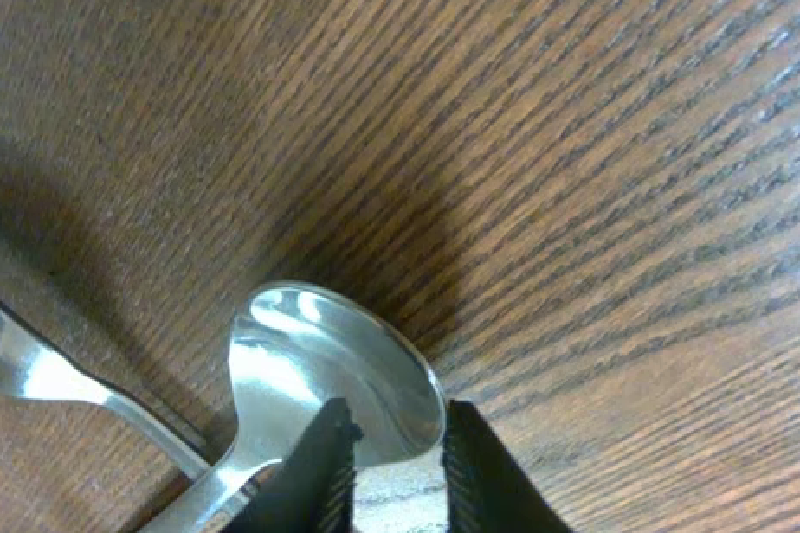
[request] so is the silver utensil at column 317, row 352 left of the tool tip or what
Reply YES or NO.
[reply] YES
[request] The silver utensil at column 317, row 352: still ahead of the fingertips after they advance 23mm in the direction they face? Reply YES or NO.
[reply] NO
